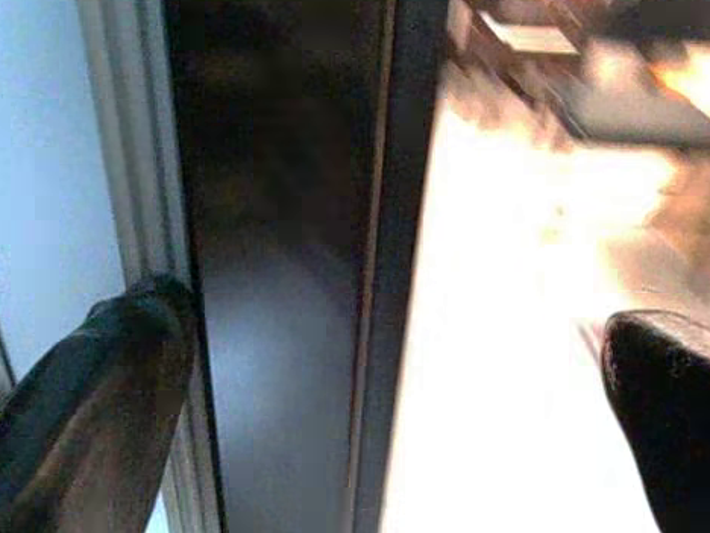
Tell me how far it is between the point at [688, 433] and the point at [157, 324]. (in centimetres) Reply in plain English. -> It's about 7.0 cm.
Tell me how far it is between the point at [697, 509] and the point at [106, 251]. (in centimetres) Reply in plain English. -> It's about 8.8 cm.
Tell me how far it is between the point at [26, 407] and the point at [158, 290]. (in centimetres) Reply in plain English. -> It's about 3.0 cm.
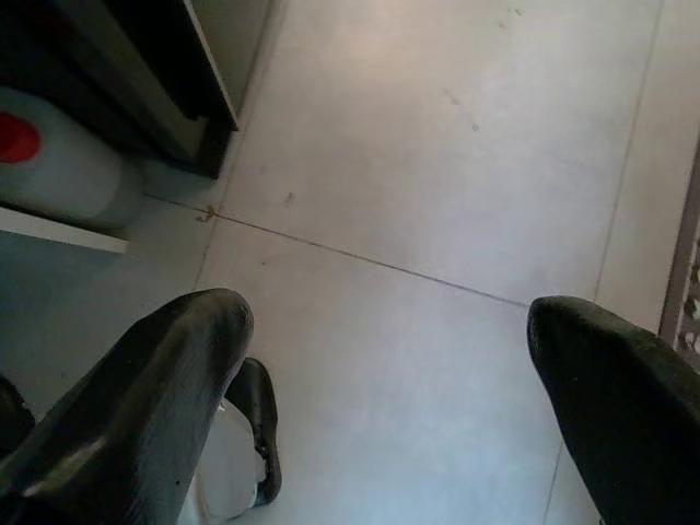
Tell me how far it is between the point at [214, 171] and the point at [524, 142]. (in centimetres) Reply in plain English. -> It's about 47.5 cm.
Tell me how far it is between the point at [404, 456] and the point at [665, 241]. (in centimetres) Reply in plain English. -> It's about 53.6 cm.
Tell me how far it is between the point at [366, 54] and the point at [305, 272]. (in centimetres) Reply in plain English. -> It's about 35.1 cm.
